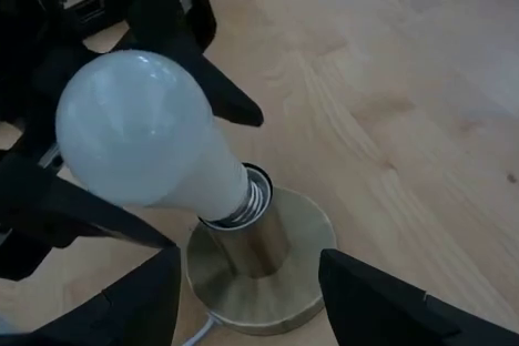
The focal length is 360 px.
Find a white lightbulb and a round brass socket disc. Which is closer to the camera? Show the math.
White lightbulb: pixel (149, 156), depth ≈ 11.6 cm
Round brass socket disc: pixel (267, 305), depth ≈ 21.2 cm
Depths: 11.6 < 21.2
Closer to the camera: white lightbulb
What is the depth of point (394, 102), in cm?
28.1
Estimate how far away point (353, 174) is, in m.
0.257
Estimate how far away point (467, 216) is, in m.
0.216
